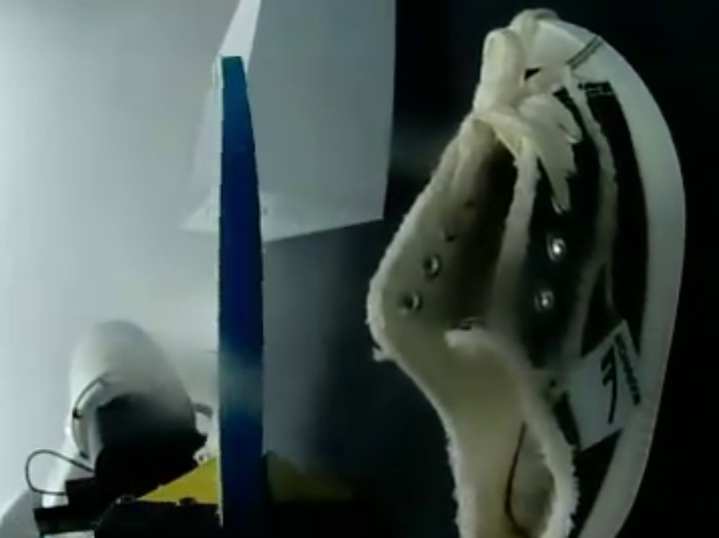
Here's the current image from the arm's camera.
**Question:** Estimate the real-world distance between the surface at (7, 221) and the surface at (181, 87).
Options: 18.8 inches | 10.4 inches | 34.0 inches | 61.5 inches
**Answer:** 34.0 inches

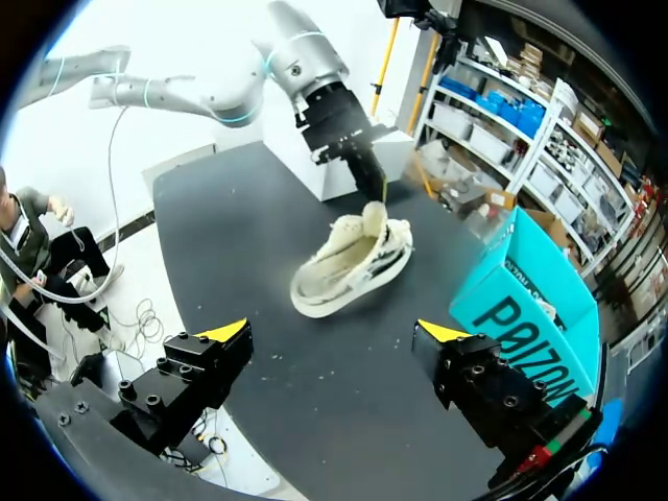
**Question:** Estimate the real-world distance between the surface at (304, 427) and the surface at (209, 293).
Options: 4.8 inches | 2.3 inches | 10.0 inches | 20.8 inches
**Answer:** 10.0 inches

